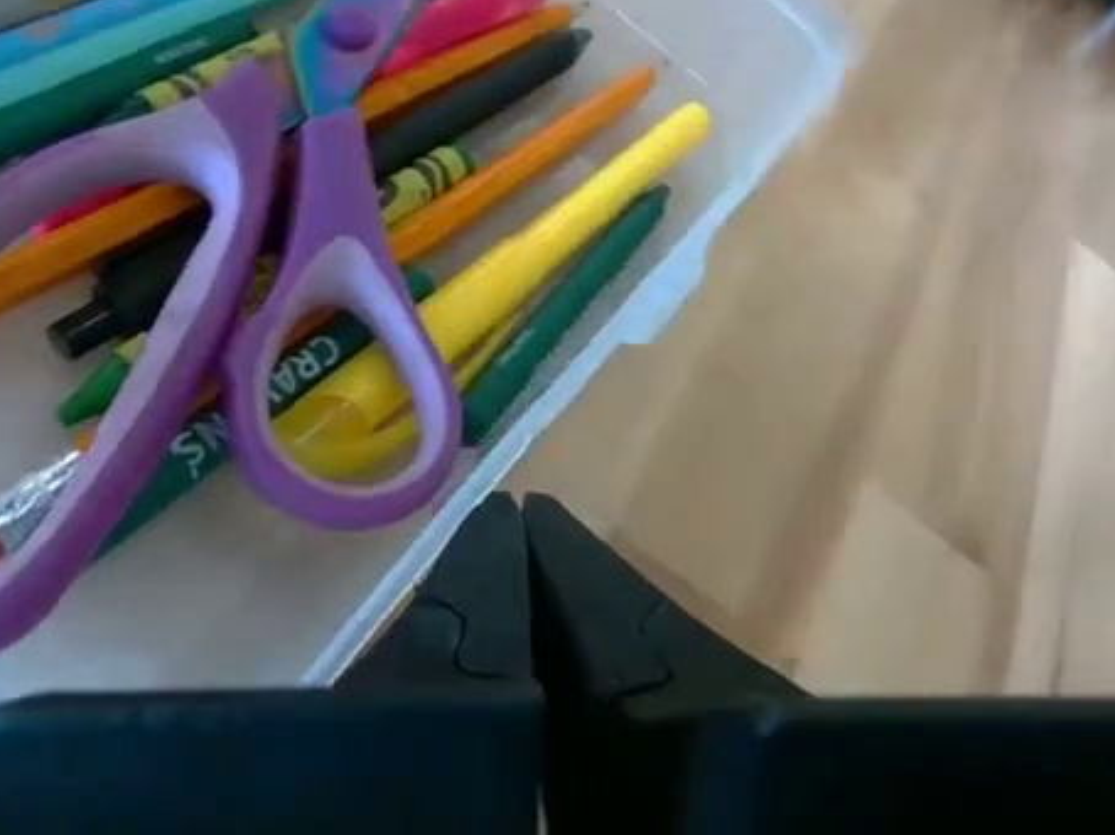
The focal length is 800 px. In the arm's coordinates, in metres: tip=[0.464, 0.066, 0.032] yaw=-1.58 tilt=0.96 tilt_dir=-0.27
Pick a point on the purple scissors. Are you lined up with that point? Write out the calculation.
Purple scissors: pixel (202, 146)
Going straight down, the gripper lands at: (457, 602)
Gap right in the picture ≈ -0.054 m
Gap up in the picture ≈ 0.056 m
Picture right, in the arm's axes = (cos(yaw), sin(yaw)) = (cos(-1.58), sin(-1.58)) = (-0.009, -1.000)
Picture up, in the arm's axes = (-sin(yaw), cos(yaw)) = (1.000, -0.009)
Move = gap right × picture right + gap up × picture up = -0.054 × (-0.009, -1.000) + 0.056 × (1.000, -0.009) = (0.056, 0.053) m
Goal = tip + move = (0.464, 0.066) + (0.056, 0.053) = (0.520, 0.119) m
Length of the move = √(0.056² + 0.053²) = 0.077 m
Lined up (within 0.02 m)? 0.077 ≥ 0.02, so no
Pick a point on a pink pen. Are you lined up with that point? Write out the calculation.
Pink pen: pixel (465, 13)
Going straight down, the gripper lands at: (457, 602)
Gap right in the picture ≈ -0.008 m
Gap up in the picture ≈ 0.124 m
Picture right, in the arm's axes = (cos(yaw), sin(yaw)) = (cos(-1.58), sin(-1.58)) = (-0.009, -1.000)
Picture up, in the arm's axes = (-sin(yaw), cos(yaw)) = (1.000, -0.009)
Move = gap right × picture right + gap up × picture up = -0.008 × (-0.009, -1.000) + 0.124 × (1.000, -0.009) = (0.124, 0.007) m
Goal = tip + move = (0.464, 0.066) + (0.124, 0.007) = (0.588, 0.073) m
Length of the move = √(0.124² + 0.007²) = 0.124 m
Lined up (within 0.02 m)? 0.124 ≥ 0.02, so no
